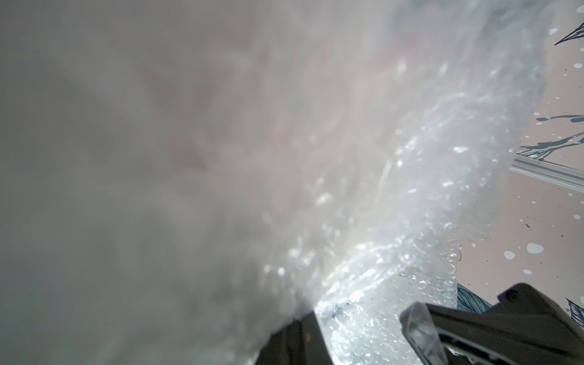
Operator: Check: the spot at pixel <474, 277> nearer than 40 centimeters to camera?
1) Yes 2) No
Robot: 2)
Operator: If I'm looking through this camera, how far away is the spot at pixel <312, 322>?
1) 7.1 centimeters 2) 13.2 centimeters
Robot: 1)
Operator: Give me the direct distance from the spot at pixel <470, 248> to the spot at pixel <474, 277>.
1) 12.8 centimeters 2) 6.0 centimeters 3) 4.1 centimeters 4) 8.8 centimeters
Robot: 4)
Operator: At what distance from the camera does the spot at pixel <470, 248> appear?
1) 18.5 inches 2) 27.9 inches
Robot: 2)
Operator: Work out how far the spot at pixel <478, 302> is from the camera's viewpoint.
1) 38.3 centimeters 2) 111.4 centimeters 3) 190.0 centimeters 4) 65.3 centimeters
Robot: 4)
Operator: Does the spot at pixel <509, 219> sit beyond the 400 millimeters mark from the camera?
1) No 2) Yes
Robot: 2)
